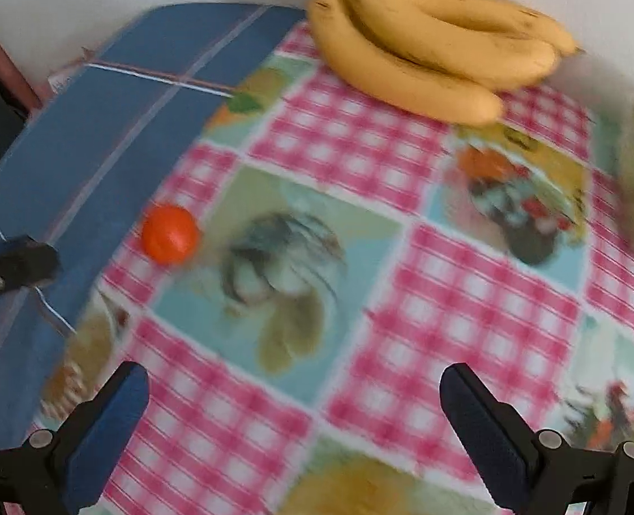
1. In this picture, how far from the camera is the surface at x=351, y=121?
about 23.4 cm
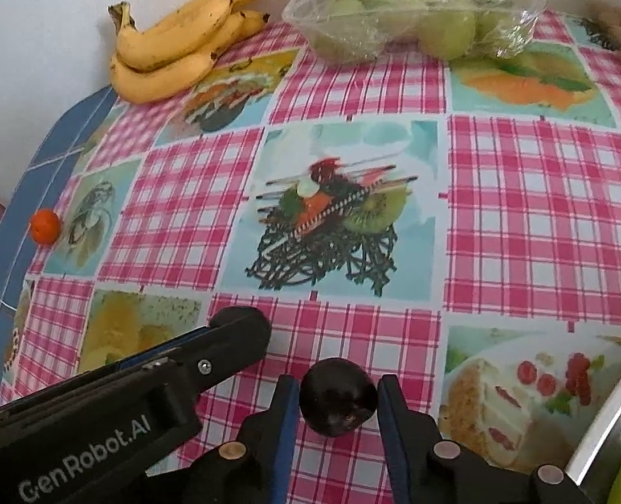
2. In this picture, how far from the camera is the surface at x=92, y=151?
about 35.4 cm
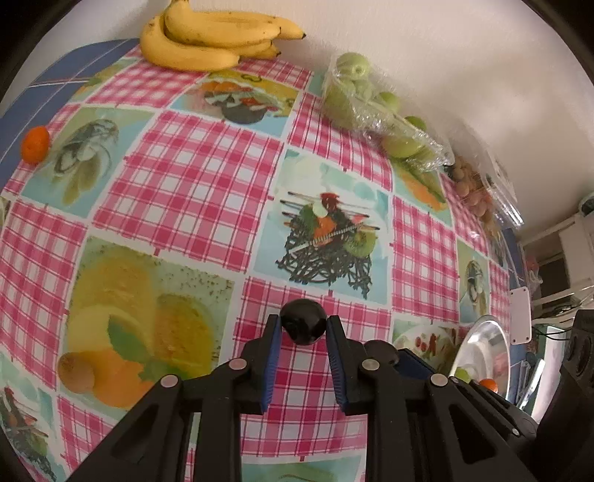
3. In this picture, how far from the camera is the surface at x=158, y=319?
about 11.4 cm
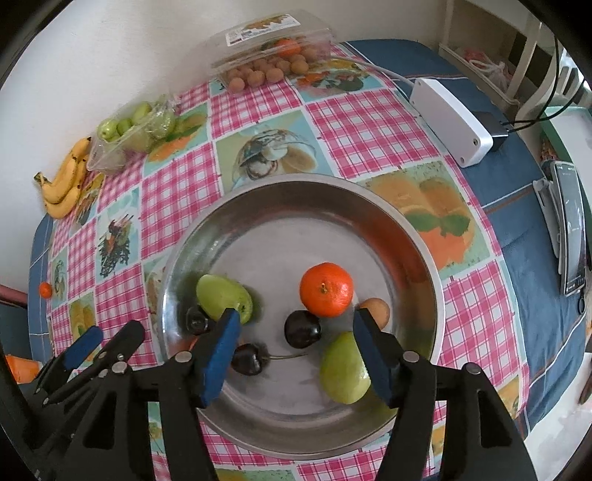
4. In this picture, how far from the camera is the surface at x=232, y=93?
about 27.6 cm
